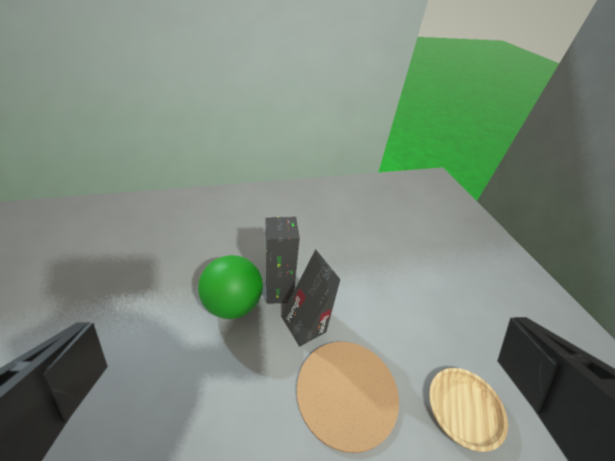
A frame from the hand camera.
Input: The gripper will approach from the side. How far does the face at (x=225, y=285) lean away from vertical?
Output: Approx. 56°
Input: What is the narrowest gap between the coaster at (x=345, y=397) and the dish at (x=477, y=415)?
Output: Approx. 1.1 inches
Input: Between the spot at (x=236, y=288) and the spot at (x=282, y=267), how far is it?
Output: Approx. 1.9 inches
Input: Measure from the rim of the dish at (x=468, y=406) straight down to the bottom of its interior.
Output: Approx. 0.3 inches
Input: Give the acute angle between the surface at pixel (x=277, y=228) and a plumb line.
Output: Approx. 90°
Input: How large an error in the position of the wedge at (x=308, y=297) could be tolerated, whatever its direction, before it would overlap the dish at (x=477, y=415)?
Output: Approx. 4.4 inches
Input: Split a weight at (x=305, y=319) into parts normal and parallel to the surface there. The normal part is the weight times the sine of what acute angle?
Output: Approx. 20°
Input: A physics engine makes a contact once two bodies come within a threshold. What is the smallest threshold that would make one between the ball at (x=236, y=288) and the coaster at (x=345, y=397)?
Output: Approx. 2.9 inches
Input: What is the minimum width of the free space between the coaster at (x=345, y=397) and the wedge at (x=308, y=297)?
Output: Approx. 0.5 inches
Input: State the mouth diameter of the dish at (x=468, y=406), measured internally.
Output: Approx. 2.5 inches
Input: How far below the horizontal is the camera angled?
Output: Approx. 44°
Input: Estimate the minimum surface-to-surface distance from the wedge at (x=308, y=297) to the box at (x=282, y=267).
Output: Approx. 0.3 inches
